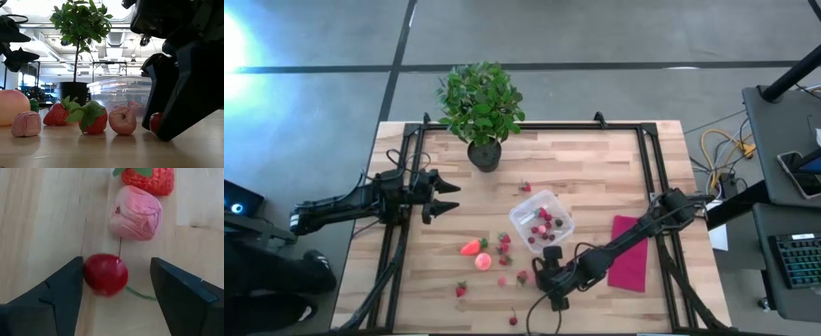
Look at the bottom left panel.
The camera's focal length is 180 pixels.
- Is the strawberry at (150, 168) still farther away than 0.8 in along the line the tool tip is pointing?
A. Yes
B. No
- B
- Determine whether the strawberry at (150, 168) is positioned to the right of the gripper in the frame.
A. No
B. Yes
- B
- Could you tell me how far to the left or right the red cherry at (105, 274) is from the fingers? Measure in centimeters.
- 1.0 cm left
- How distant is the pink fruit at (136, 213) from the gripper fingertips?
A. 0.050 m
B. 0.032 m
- B
